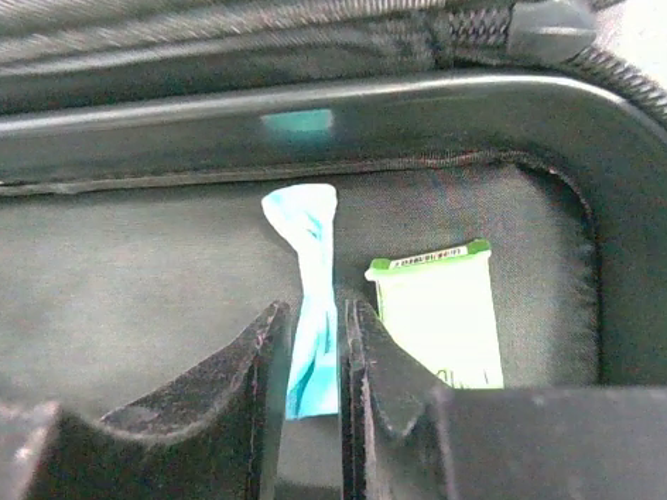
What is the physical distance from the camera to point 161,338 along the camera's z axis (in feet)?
0.643

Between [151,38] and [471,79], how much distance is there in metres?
0.057

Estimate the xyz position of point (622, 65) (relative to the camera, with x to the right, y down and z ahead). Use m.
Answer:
(0.047, -0.030, 0.089)

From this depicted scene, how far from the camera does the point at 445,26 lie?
9.1 centimetres

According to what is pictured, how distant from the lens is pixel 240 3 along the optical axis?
9.2 centimetres

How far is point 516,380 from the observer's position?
0.555ft

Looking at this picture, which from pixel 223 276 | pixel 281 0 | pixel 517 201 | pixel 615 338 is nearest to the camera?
pixel 281 0

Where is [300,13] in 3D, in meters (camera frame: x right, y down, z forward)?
(-0.005, -0.039, 0.090)

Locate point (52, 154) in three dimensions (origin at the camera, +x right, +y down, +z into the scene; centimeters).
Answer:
(-7.5, -2.6, 15.0)

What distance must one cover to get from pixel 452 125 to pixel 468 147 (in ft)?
0.105

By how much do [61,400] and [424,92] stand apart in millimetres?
178

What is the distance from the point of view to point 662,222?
10.5cm

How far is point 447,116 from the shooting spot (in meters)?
0.121

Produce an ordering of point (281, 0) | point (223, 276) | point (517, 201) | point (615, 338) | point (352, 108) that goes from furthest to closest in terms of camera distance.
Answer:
point (223, 276) > point (517, 201) > point (615, 338) > point (352, 108) > point (281, 0)

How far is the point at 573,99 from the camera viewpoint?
0.097 meters

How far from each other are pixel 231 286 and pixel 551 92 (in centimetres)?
12.5

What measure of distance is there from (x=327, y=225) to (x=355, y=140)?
3.4 centimetres

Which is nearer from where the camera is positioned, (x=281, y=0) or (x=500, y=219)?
(x=281, y=0)

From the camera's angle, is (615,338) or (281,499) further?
(281,499)

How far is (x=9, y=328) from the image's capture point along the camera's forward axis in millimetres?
212

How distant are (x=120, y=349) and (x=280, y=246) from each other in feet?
0.232

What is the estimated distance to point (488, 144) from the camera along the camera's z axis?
15.5cm

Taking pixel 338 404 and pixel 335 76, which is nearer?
pixel 335 76
